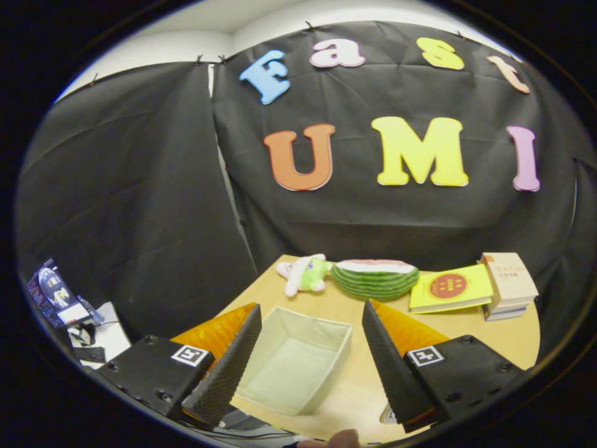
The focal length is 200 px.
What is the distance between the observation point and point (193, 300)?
3.154ft

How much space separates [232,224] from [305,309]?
0.69 metres

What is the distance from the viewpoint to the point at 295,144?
0.78 metres

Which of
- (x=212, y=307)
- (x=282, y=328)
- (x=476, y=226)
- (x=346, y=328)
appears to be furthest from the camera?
(x=212, y=307)

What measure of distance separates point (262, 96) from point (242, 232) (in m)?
0.85

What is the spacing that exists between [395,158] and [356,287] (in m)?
0.54

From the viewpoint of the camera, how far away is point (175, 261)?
2.908ft

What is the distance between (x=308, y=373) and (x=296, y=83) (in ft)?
3.85

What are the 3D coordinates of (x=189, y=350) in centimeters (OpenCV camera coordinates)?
(-5.5, 7.0, 6.7)

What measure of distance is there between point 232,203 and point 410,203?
2.940ft

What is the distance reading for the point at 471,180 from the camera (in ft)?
1.71

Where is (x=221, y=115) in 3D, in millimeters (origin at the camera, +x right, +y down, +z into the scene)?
(-397, -622, 809)

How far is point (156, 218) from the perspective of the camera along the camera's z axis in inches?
30.74

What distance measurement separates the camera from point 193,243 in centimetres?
94.4

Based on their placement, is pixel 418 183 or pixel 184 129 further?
pixel 184 129

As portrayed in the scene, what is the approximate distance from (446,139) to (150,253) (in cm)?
141.6

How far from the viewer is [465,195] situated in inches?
21.67

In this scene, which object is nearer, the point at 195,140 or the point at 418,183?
the point at 418,183

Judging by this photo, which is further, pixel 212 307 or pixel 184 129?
pixel 212 307

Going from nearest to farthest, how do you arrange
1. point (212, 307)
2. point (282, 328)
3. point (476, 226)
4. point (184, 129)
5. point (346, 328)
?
point (346, 328) < point (282, 328) < point (476, 226) < point (184, 129) < point (212, 307)

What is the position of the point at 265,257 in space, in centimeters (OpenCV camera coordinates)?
(-18.6, 21.4, 108.9)

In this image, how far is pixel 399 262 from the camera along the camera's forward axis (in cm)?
58.2

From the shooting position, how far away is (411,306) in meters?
0.50
